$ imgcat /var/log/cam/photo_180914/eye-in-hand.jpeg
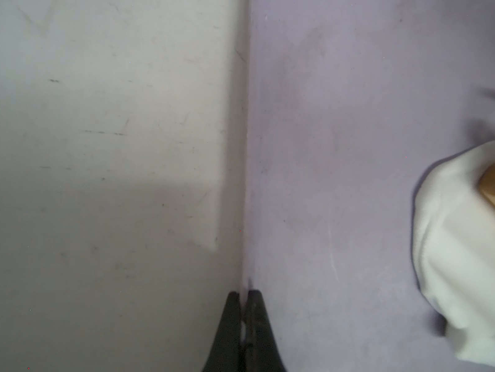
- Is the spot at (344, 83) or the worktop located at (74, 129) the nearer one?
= worktop located at (74, 129)
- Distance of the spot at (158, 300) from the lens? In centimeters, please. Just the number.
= 9
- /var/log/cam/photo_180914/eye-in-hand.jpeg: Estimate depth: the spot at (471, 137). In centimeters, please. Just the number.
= 13
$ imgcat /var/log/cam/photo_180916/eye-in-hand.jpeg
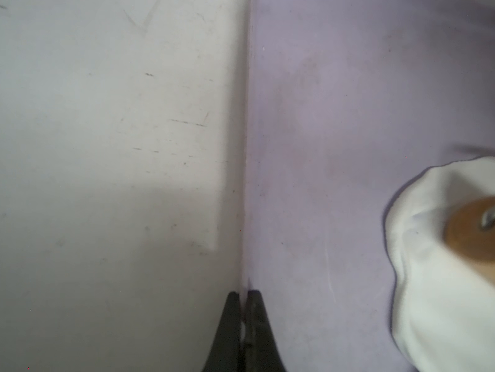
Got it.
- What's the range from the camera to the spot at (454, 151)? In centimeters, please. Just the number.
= 13
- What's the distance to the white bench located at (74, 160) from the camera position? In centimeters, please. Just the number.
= 9
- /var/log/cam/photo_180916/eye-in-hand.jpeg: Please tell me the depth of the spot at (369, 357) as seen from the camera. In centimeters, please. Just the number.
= 11
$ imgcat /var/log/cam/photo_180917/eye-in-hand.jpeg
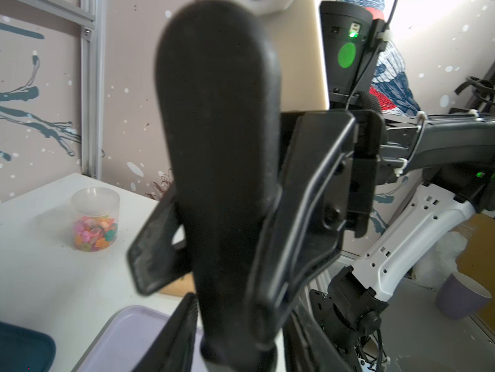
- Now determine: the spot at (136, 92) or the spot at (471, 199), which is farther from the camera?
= spot at (136, 92)
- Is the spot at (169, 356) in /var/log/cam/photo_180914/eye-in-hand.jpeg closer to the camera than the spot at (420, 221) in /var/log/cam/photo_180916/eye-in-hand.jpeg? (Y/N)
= Y.
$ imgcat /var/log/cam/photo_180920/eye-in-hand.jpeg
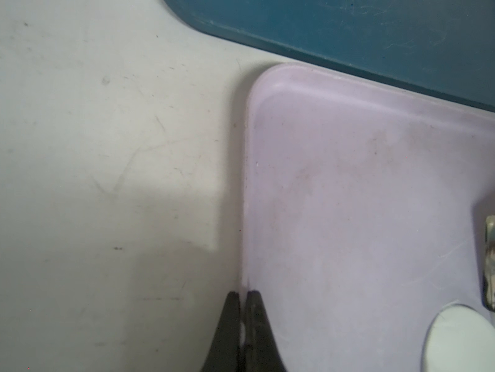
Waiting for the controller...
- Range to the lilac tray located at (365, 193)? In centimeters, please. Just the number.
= 13
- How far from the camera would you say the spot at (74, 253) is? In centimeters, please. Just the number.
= 8
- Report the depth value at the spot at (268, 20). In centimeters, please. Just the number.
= 12
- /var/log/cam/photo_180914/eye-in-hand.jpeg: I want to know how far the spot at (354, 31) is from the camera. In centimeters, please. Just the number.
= 11
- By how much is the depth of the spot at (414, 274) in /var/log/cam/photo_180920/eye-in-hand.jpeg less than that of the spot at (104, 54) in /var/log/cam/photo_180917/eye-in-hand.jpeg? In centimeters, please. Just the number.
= 45
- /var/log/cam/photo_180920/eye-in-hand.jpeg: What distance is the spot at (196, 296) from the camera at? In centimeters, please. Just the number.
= 10
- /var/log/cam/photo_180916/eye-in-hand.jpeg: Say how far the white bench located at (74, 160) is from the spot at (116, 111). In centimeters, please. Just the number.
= 3
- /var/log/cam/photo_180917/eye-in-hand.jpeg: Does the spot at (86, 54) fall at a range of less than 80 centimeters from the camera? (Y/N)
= Y.
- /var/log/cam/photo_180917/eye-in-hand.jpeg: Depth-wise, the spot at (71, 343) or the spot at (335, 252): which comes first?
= spot at (335, 252)
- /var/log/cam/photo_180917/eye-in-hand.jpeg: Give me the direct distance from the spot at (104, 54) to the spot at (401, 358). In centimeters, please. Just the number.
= 101
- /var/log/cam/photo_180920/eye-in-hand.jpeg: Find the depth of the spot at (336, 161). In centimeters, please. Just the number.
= 12
